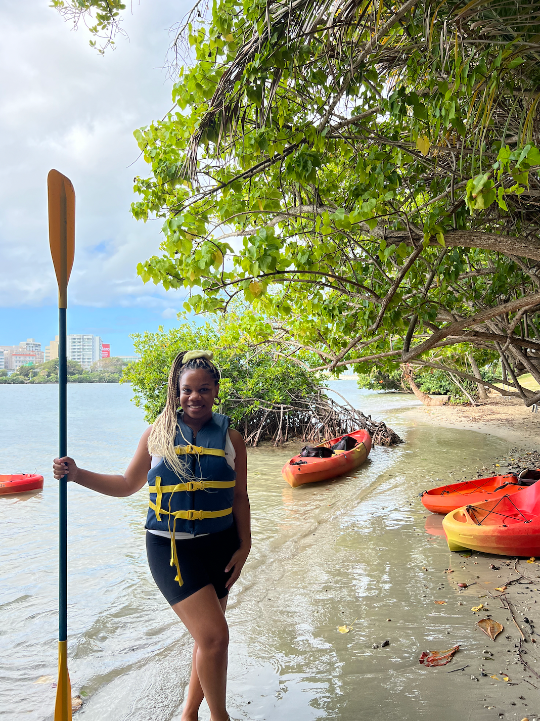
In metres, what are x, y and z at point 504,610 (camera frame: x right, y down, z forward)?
(1.75, 1.86, 3.72)

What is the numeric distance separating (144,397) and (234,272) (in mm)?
12303

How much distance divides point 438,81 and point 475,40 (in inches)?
11.8

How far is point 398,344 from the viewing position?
10172mm

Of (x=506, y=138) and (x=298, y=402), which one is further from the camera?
(x=298, y=402)

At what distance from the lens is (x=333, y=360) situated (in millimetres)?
7293

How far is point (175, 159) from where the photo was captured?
181 inches

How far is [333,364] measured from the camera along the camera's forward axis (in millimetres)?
7223

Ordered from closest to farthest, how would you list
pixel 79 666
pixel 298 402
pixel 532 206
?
pixel 79 666, pixel 532 206, pixel 298 402

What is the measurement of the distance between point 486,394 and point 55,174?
906 inches

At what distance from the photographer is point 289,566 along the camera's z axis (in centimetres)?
524

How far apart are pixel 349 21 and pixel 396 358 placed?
5191 millimetres

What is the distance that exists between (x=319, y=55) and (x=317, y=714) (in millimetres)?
4668

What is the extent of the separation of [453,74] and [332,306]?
11.5ft

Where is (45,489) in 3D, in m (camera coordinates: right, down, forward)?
(-4.86, 2.79, 10.77)

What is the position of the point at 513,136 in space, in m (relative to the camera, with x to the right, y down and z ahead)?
(2.17, -2.00, 4.43)

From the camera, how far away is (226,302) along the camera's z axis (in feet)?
14.5

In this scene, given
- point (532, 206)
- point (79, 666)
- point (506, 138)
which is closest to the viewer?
point (79, 666)

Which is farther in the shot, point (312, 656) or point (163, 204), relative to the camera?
point (163, 204)

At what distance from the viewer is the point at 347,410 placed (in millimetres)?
14836

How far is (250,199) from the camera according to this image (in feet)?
15.3

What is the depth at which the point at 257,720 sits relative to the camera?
2729mm
